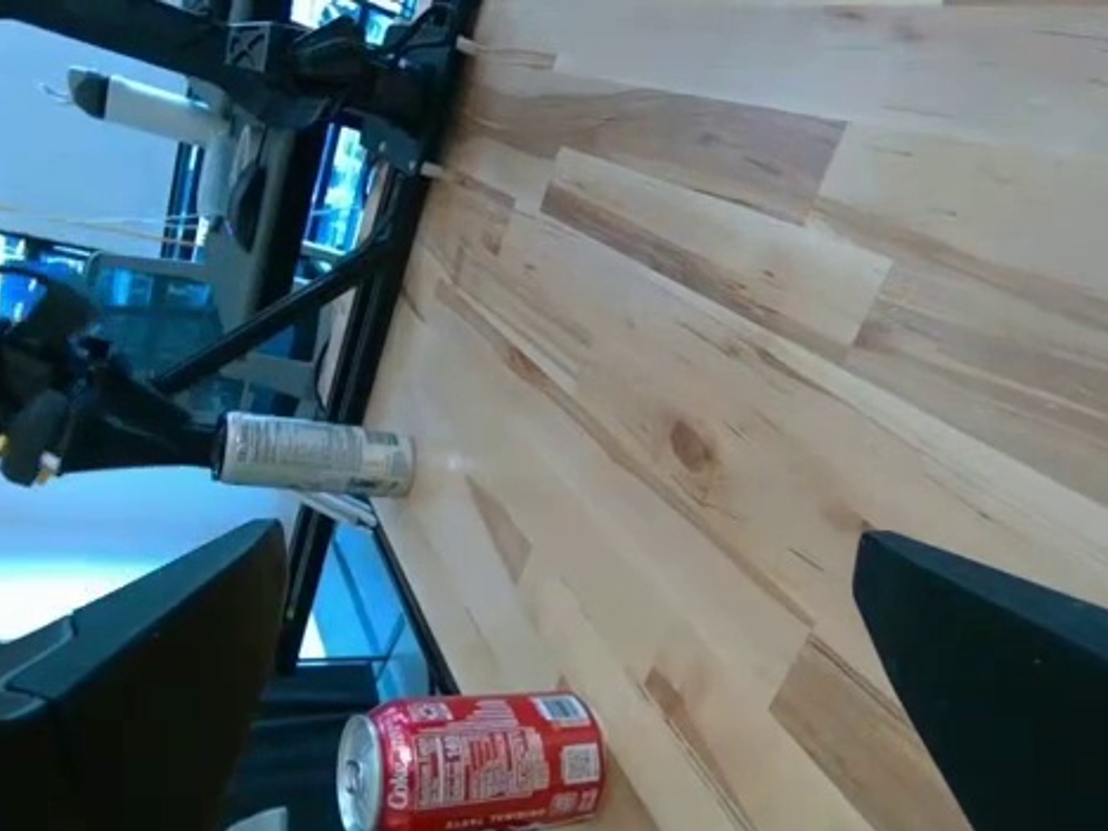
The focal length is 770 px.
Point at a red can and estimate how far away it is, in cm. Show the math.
Pixel: (467, 763)
Opposite edges: (337, 774), (606, 764)
Span in pixels = √((606 - 337)² + (774 - 764)²) = 269 px
Real span ≈ 13.3 cm
Depth = focal length · real span / span in pixels = 770 · 13.3 / 269 = 38.1 cm
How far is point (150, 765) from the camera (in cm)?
7.2
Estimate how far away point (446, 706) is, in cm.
36.6
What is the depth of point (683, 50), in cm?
40.8
